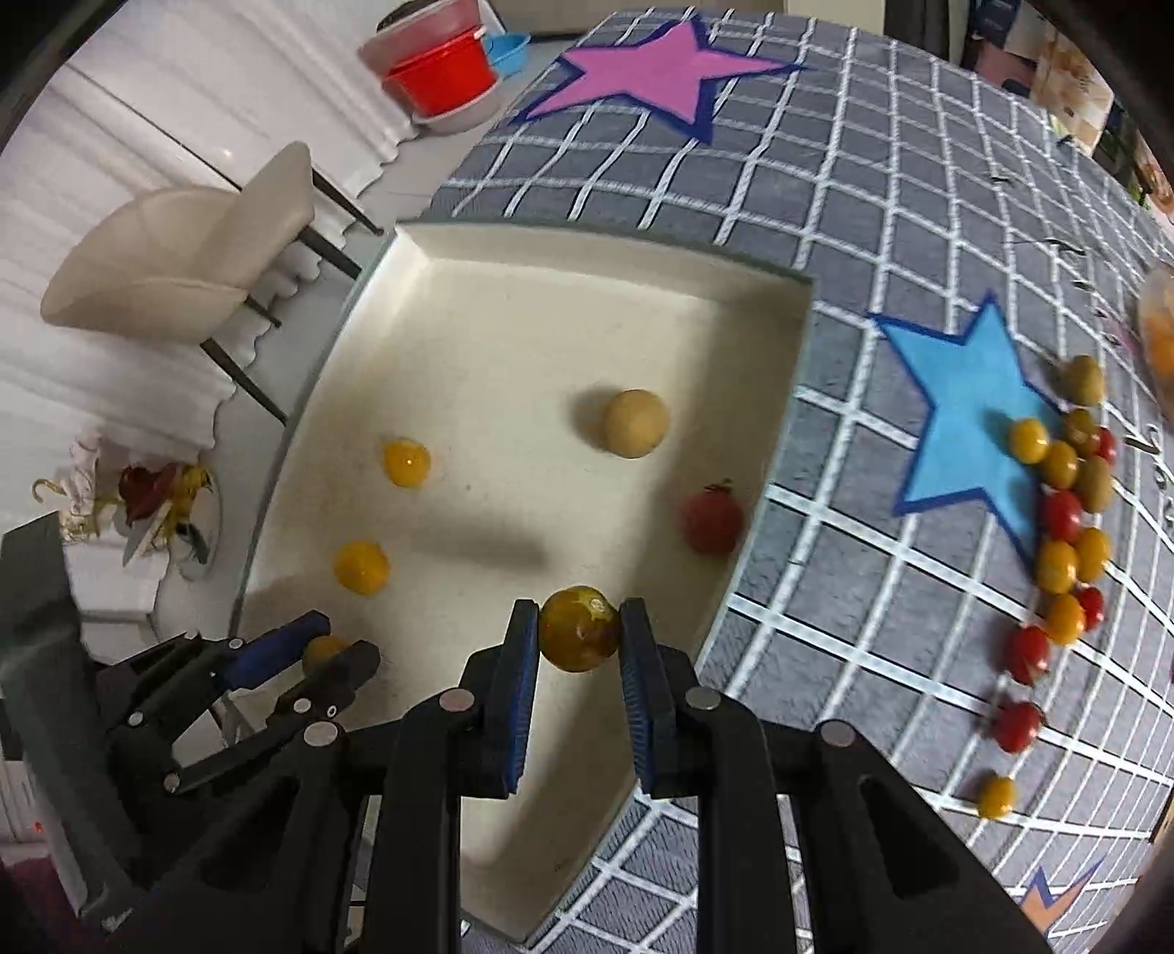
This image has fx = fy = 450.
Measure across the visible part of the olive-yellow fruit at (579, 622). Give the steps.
True span ~ 2.4 cm
Endpoints: (579, 585), (579, 673)
Span in the image = 673 - 585 = 88 px
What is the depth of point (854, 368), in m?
0.155
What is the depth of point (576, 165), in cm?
21.3
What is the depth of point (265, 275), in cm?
105.2
